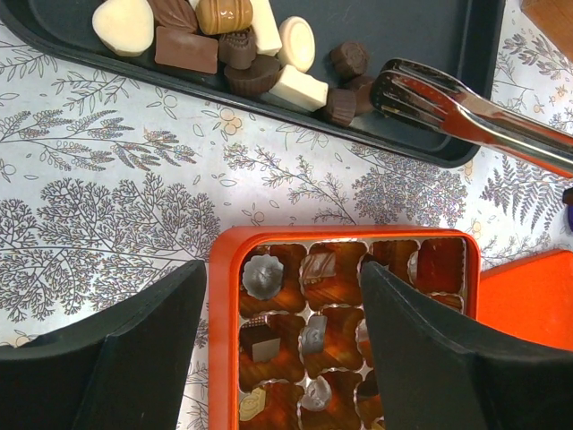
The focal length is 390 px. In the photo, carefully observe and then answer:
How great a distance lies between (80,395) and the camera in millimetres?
60

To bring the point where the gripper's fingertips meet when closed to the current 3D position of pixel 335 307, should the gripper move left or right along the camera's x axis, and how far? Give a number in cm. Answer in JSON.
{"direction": "right", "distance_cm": 3.5}

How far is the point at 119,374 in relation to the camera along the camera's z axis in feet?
0.24

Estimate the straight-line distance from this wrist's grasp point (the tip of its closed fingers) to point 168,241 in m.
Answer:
0.12

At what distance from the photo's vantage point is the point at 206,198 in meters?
0.25

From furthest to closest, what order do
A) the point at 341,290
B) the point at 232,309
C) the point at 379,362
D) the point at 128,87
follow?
the point at 341,290 > the point at 128,87 > the point at 232,309 > the point at 379,362

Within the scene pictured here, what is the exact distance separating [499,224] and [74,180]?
35.5 cm

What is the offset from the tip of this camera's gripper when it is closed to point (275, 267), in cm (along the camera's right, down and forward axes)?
(-0.6, 1.4, 10.2)

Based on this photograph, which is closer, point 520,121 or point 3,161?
point 3,161

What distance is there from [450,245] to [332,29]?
0.592ft

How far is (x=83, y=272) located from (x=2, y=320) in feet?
0.15

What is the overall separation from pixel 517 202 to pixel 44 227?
394mm

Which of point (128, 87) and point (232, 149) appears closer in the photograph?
point (128, 87)

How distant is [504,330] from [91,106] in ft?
1.28

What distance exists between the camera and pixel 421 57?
0.32 metres

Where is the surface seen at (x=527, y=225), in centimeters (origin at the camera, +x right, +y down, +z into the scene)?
(24.1, 1.0, 37.9)

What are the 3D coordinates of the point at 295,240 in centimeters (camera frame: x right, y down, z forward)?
(0.5, 1.4, 21.7)

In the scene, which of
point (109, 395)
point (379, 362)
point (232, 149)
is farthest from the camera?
point (232, 149)

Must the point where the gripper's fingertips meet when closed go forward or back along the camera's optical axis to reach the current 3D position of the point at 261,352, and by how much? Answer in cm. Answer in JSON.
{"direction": "forward", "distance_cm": 9.6}

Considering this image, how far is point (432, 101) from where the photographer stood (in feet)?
0.82

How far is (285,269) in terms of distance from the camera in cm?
25.4

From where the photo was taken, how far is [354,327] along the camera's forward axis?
27.1cm

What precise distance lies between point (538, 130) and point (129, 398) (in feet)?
0.89

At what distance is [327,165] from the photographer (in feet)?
0.94

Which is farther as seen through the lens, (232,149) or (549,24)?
(549,24)

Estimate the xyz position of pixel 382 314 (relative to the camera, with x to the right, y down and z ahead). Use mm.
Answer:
(29, 30, 117)

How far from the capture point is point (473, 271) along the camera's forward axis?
276 mm
